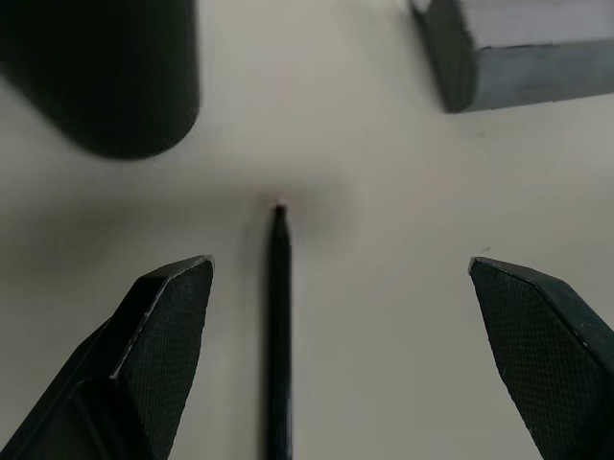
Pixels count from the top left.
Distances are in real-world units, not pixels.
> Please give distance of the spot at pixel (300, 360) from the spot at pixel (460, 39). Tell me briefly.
Somewhere around 16.8 cm.
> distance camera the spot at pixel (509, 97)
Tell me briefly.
Roughly 18.5 cm from the viewpoint.
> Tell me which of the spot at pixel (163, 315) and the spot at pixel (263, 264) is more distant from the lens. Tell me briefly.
That's the spot at pixel (263, 264).
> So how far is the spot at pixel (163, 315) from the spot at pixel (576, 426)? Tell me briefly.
Roughly 7.5 cm in a straight line.
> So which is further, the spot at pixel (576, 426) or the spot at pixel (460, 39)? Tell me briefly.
Probably the spot at pixel (460, 39).
